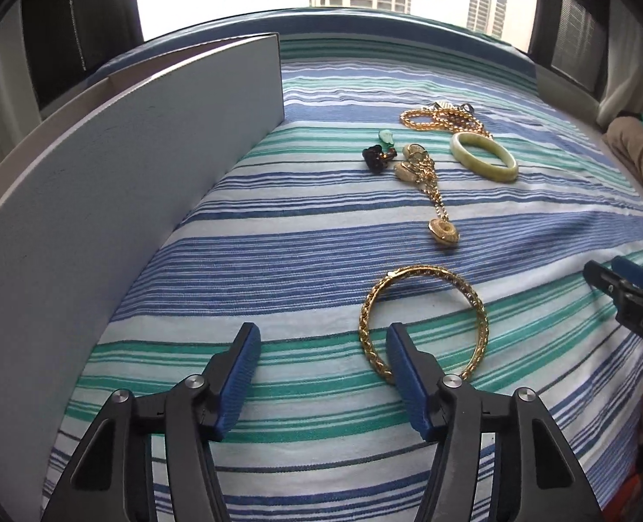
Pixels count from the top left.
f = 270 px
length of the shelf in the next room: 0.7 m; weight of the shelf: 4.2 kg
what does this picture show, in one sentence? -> it shows a robot gripper over a striped cloth with gold jewelry and a pale green bangle on it, beside a grey box-like wall.
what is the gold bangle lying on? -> the gold bangle is lying on the striped cloth.
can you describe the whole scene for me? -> a few pieces of jewelry, including a gold bangle, a pale green bangle and some gold chain pieces, are laid out on a cloth with blue, green and white stripes. a grey box-like wall stands on the left, and black gripper fingers with blue pads reach in from the bottom. there are windows in the background with tall buildings outside.
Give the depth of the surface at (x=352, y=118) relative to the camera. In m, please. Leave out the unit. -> 0.262
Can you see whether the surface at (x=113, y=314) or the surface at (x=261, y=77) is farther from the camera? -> surface at (x=261, y=77)
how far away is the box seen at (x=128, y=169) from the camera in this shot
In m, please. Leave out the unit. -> 0.113
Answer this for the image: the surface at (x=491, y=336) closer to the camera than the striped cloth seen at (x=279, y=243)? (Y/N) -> Y
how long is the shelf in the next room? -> the shelf in the next room is 0.7 m long.
